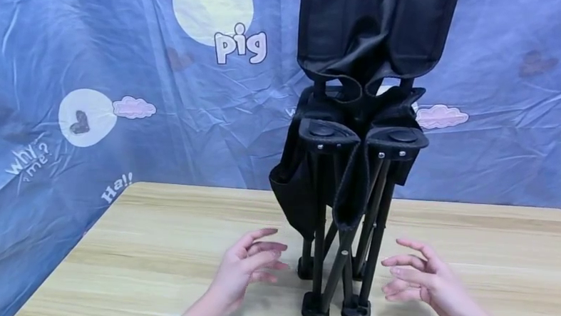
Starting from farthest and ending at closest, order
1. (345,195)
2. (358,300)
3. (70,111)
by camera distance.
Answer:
(70,111) → (358,300) → (345,195)

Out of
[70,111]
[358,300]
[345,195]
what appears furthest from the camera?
[70,111]

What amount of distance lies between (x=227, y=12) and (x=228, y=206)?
43.5cm

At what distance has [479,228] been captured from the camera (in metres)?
0.633

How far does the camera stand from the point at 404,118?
1.202 feet

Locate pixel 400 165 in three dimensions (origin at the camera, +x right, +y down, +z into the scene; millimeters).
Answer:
(132, 9, 372)

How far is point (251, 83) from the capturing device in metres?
0.646

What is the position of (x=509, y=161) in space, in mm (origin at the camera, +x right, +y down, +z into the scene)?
(454, 8, 683)

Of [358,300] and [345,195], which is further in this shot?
[358,300]

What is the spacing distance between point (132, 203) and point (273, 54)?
476 millimetres

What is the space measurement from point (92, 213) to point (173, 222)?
0.638ft

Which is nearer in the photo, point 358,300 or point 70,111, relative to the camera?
point 358,300

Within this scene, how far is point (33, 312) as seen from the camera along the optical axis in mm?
508

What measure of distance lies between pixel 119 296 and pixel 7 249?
195 millimetres

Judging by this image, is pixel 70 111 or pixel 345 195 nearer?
pixel 345 195

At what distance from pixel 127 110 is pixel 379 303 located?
2.055ft

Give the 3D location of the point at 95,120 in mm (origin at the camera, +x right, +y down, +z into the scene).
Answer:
(-384, -87, 666)

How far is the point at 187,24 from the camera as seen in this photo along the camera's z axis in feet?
1.871

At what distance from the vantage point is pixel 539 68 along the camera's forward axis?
22.25 inches

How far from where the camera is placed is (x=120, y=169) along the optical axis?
0.770 metres

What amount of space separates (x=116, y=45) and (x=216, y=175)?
370 millimetres

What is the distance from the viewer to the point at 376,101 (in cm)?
37.6

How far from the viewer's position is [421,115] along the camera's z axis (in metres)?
0.650
